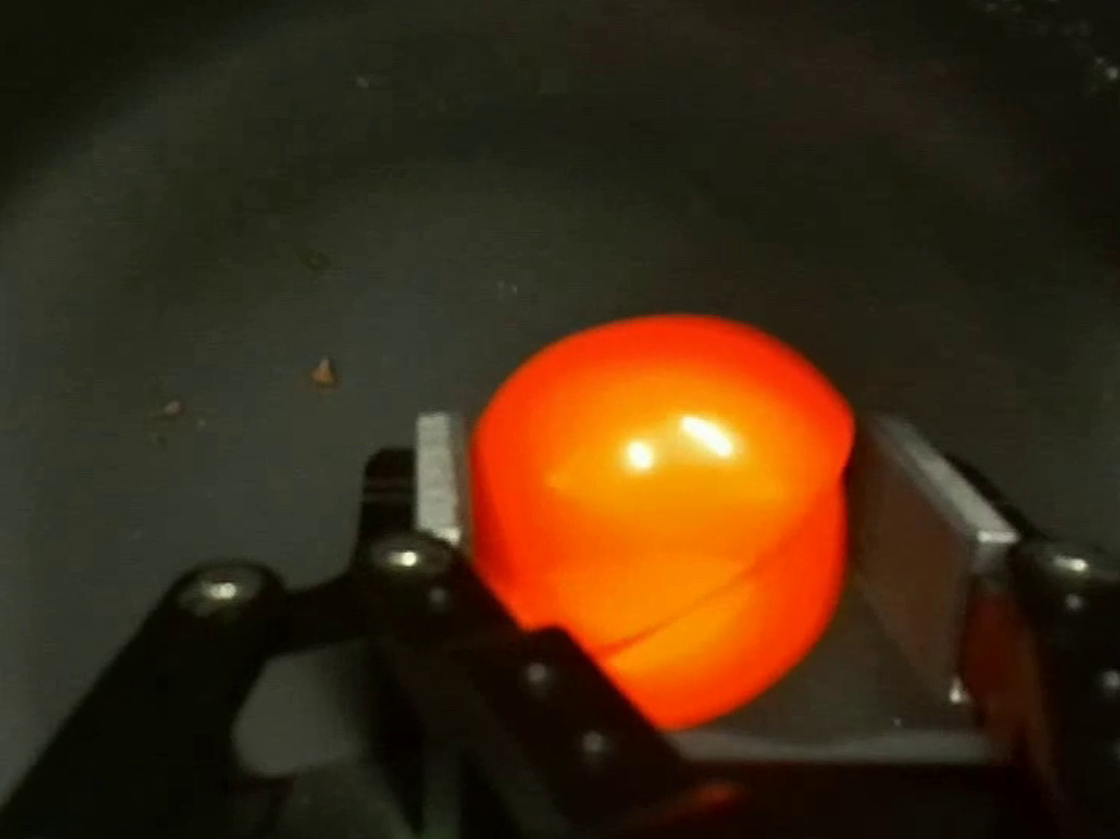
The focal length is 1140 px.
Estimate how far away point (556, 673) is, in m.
0.098
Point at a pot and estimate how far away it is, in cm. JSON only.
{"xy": [114, 260], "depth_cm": 18.9}
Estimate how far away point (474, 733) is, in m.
0.094
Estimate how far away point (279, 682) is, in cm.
11.2
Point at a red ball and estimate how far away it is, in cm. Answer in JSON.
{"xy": [661, 511], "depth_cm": 14.9}
